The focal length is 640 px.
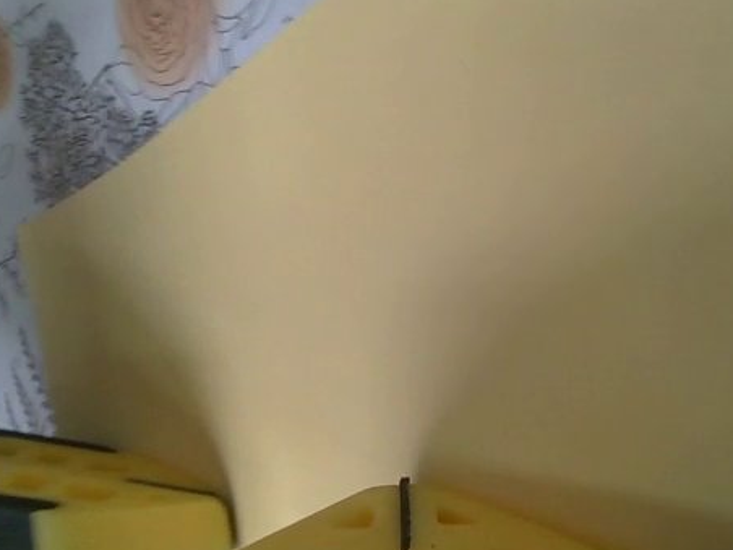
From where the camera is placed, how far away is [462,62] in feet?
0.283

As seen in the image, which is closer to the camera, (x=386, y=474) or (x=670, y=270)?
(x=670, y=270)

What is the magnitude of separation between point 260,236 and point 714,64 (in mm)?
83

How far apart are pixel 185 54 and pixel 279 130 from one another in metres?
0.035

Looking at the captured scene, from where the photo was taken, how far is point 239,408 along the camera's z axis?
135 mm

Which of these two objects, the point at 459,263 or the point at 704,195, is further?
the point at 459,263

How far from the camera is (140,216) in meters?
0.153

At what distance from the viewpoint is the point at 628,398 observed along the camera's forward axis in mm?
75

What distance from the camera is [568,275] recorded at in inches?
3.11

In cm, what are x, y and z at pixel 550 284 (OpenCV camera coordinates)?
(2.4, 0.1, 8.1)

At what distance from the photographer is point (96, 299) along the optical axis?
17.5cm

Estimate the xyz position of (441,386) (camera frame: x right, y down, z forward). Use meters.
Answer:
(0.012, 0.017, 0.096)

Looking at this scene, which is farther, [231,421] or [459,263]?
[231,421]

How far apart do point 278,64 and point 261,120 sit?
0.011 meters

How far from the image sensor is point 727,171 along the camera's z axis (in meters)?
0.065

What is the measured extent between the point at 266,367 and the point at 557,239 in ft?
0.223

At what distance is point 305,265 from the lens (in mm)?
115

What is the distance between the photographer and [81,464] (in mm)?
149

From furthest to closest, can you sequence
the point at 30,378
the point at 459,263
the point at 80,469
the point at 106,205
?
the point at 30,378 → the point at 106,205 → the point at 80,469 → the point at 459,263

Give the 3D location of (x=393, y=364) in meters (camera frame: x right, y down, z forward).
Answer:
(0.004, 0.014, 0.103)

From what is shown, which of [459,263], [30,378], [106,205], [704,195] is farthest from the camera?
[30,378]

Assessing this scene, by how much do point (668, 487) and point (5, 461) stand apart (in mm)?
129
